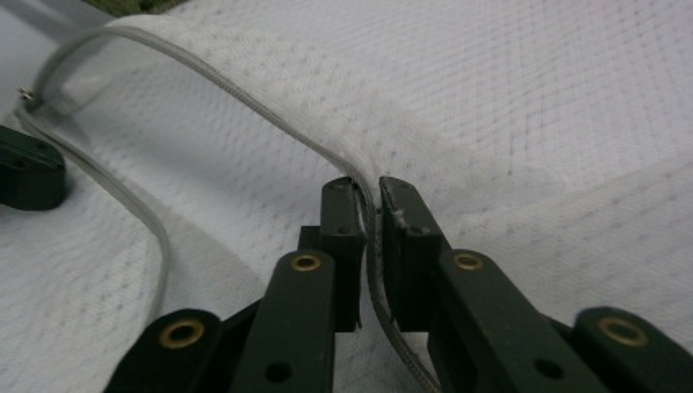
Depth reading at the spot at pixel (657, 359)?
A: 3cm
B: 5cm
C: 1cm
D: 9cm
-> B
Please report the distance between the lens and the spot at pixel (672, 45).
A: 15cm
B: 9cm
-> A
What's the spatial distance between the spot at pixel (67, 223) and the spot at pixel (151, 307)?
A: 1cm
B: 6cm
C: 3cm
D: 2cm
-> B
distance camera the spot at pixel (67, 223)
A: 9cm
B: 36cm
C: 14cm
D: 23cm
-> C
